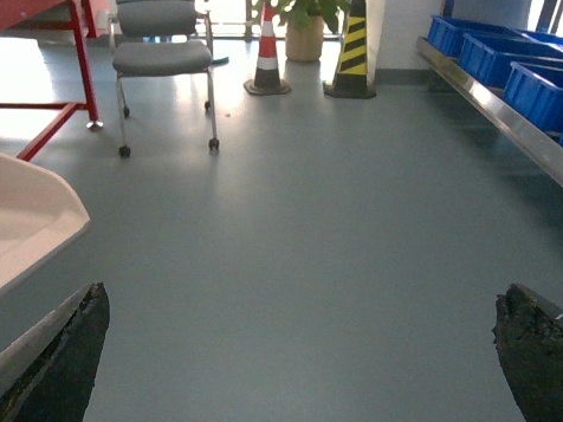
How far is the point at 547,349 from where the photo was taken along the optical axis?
0.087 meters

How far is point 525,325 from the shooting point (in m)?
0.092

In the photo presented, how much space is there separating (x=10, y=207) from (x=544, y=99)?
198.7 cm

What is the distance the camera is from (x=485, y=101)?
222.4 cm

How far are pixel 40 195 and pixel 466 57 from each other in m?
2.570

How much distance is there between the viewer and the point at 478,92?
2287 mm

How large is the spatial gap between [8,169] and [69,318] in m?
0.268

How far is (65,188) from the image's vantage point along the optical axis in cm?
32.5

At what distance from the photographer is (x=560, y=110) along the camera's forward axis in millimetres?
1807

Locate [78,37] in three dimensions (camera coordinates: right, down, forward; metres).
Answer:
(-1.023, -0.878, 2.292)

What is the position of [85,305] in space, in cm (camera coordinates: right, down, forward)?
(-3.7, 1.8, 8.7)

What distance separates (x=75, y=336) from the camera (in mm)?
81

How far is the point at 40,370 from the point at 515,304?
0.087 m

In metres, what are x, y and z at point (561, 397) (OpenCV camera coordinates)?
(0.047, 0.032, 0.084)

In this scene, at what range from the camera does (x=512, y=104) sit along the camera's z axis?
2065 mm

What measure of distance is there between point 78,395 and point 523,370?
0.083m

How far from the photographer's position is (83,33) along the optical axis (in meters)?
2.338

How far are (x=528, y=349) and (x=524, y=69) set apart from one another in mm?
2213
